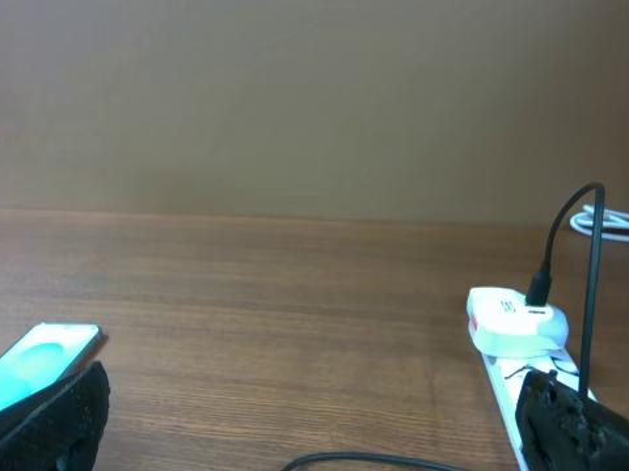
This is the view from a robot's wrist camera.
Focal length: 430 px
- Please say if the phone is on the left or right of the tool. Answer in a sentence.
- I'm going with left.
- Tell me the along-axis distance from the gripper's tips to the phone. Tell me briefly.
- Roughly 8.5 in.
